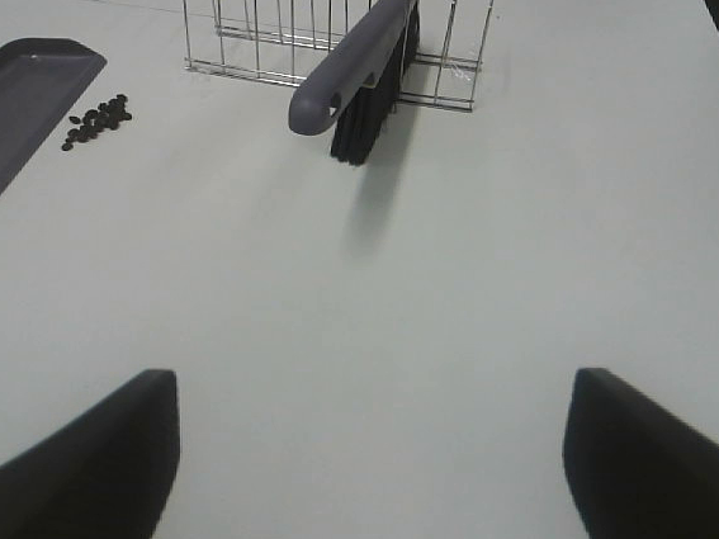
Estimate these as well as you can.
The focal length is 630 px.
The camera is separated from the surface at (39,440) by 38.4 centimeters.
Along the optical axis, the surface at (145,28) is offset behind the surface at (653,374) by 27.5 centimeters.
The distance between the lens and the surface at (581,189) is 55.2 centimeters.
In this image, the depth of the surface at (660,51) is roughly 71.5 centimeters.
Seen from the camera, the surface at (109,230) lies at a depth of 49.8 centimeters.
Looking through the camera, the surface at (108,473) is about 9.2 centimeters away.
